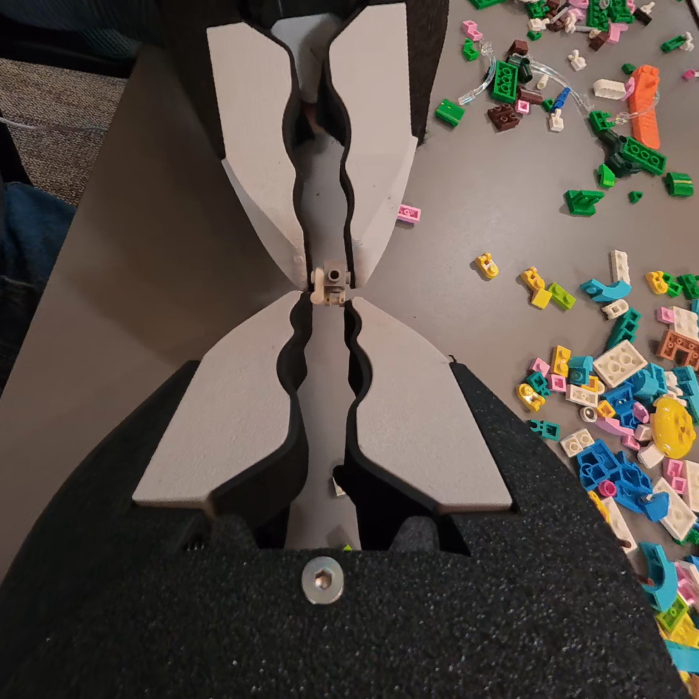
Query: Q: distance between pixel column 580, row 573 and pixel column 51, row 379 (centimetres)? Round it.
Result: roughly 19 centimetres
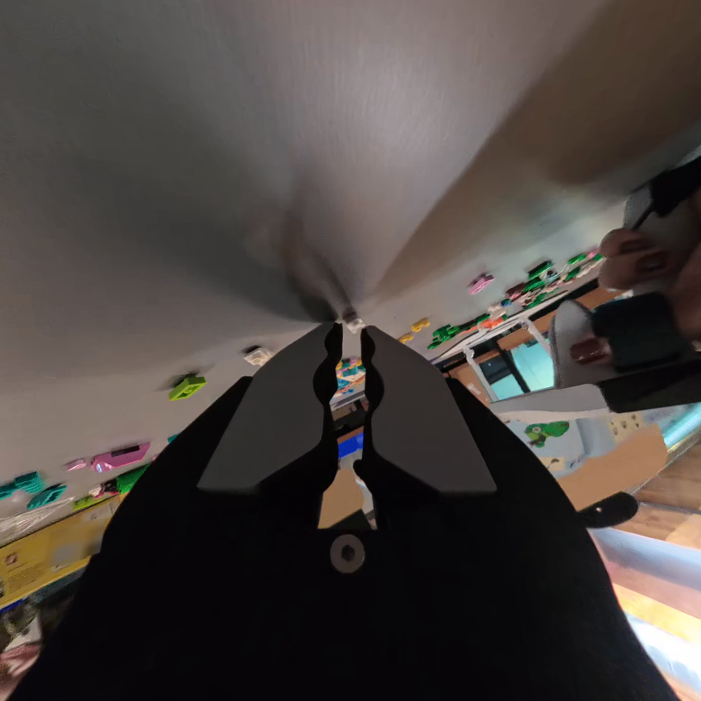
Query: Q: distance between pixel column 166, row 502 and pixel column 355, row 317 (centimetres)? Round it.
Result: roughly 10 centimetres
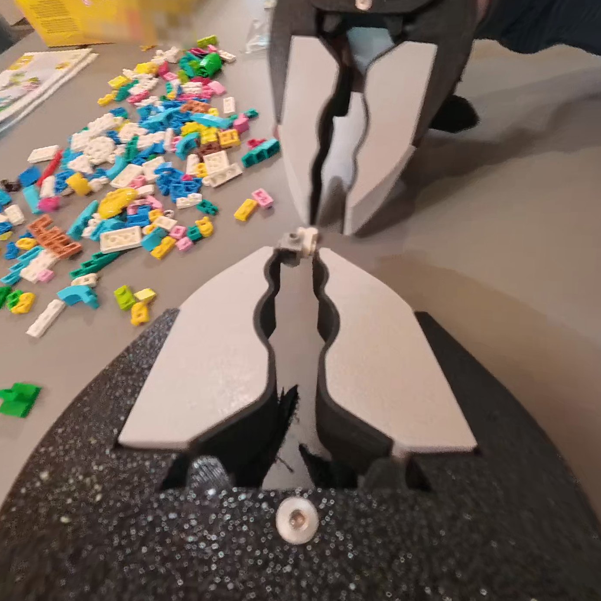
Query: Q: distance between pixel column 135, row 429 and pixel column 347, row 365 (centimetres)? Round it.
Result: roughly 4 centimetres
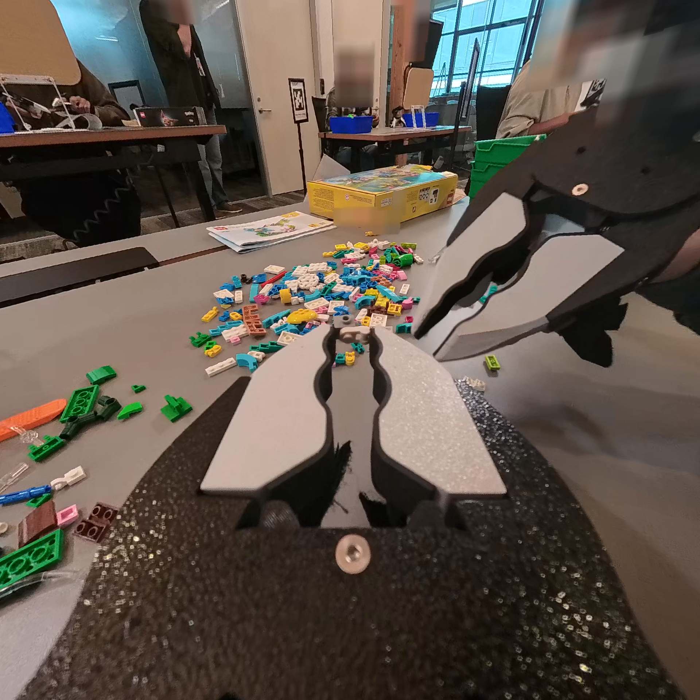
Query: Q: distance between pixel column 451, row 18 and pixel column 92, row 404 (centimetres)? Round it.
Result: roughly 712 centimetres
